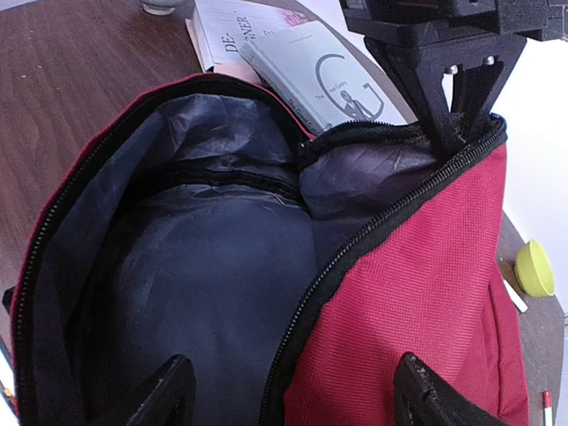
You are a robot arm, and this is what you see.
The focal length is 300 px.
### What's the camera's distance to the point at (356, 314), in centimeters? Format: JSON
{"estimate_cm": 10.1}

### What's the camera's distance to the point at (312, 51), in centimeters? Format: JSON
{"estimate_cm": 34.0}

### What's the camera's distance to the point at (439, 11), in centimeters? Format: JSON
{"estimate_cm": 6.4}

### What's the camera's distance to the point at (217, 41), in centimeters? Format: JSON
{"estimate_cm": 30.6}

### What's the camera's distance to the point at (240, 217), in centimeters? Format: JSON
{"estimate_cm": 22.3}

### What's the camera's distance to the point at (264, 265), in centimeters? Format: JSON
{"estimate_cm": 21.5}

